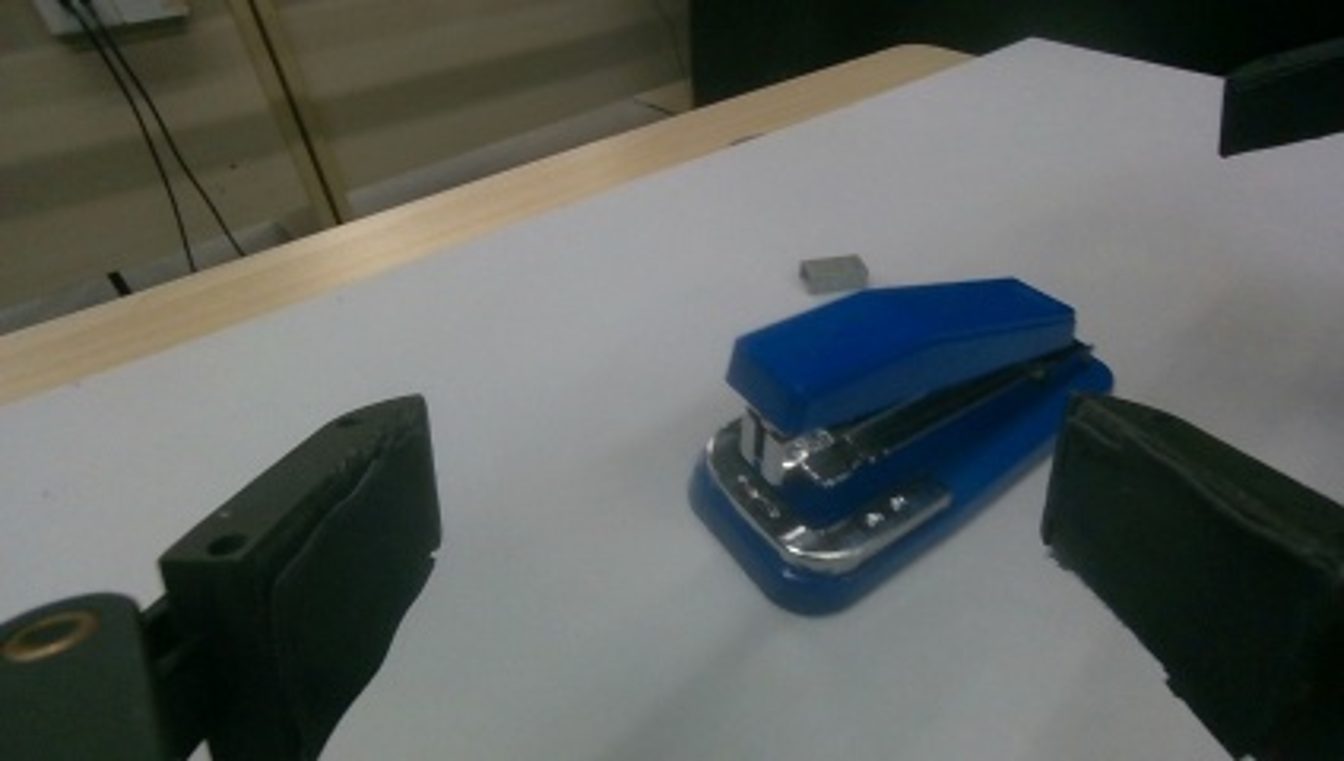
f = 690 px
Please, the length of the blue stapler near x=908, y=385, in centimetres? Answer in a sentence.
My estimate is 11.7 centimetres.

